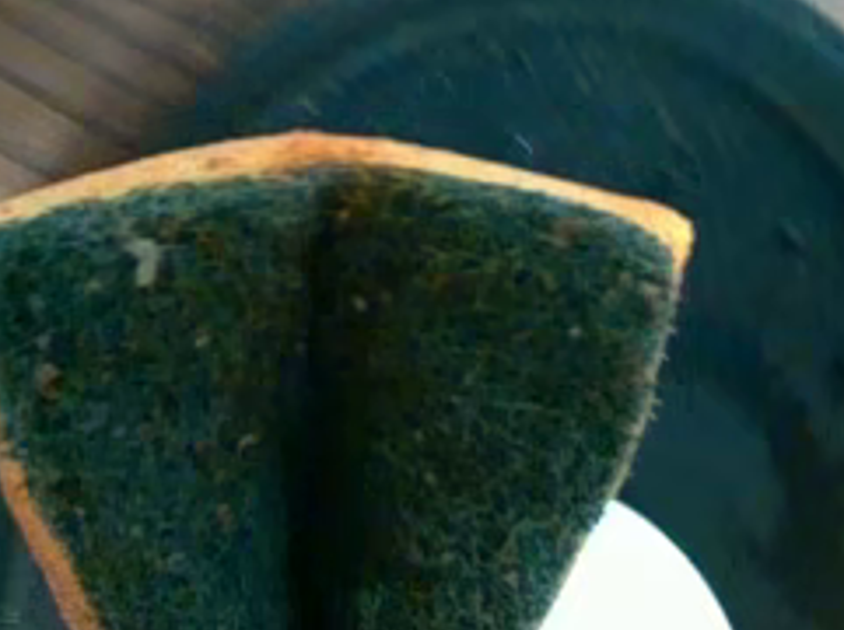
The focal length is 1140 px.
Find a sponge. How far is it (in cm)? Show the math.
Position in the image: (313, 334)
Edges: (48, 576), (648, 396)
Apparent size = √((648 - 48)² + (576 - 396)²) = 626 px
True size ≈ 4.2 cm
Distance = focal length · true size / apparent size = 1140 · 4.2 / 626 = 7.6 cm
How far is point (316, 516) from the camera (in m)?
0.08
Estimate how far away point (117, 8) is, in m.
0.25
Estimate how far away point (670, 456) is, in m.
0.33
